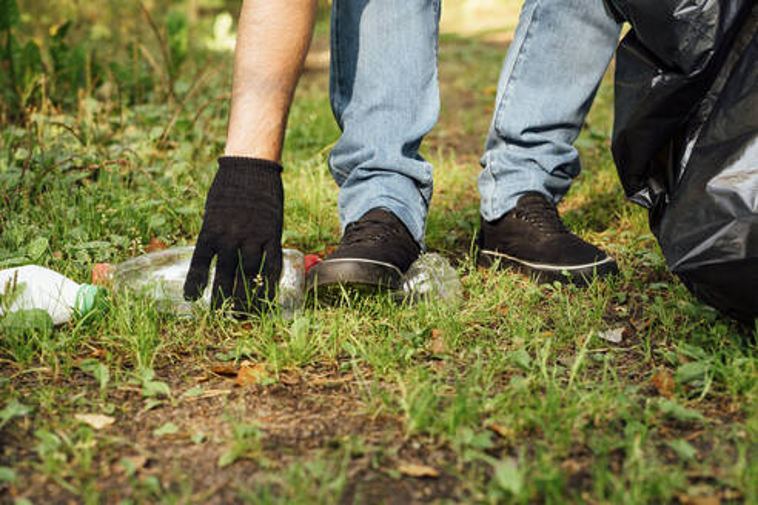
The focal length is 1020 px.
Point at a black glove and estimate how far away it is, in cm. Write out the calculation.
Pixel: (241, 234)
Endpoints: (234, 310), (251, 159)
Apparent size = √((251 - 234)² + (310 - 159)²) = 152 px
Real size ≈ 19.9 cm
Depth = focal length · real size / apparent size = 1020 · 19.9 / 152 = 133.5 cm
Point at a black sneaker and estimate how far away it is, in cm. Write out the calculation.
Pixel: (541, 245)
Endpoints: (482, 224), (617, 271)
Apparent size = √((617 - 482)² + (271 - 224)²) = 143 px
Real size ≈ 21.2 cm
Depth = focal length · real size / apparent size = 1020 · 21.2 / 143 = 151.2 cm
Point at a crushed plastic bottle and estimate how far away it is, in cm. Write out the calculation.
Pixel: (173, 277)
Endpoints: (93, 274), (304, 285)
Apparent size = √((304 - 93)² + (285 - 274)²) = 211 px
Real size ≈ 30.1 cm
Depth = focal length · real size / apparent size = 1020 · 30.1 / 211 = 145.5 cm
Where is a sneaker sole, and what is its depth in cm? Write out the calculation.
Pixel: (550, 270)
Endpoints: (478, 260), (617, 273)
Apparent size = √((617 - 478)² + (273 - 260)²) = 140 px
Real size ≈ 20.1 cm
Depth = focal length · real size / apparent size = 1020 · 20.1 / 140 = 146.4 cm
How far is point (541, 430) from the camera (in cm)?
113.7
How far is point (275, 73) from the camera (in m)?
1.354
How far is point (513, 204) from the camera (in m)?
1.556
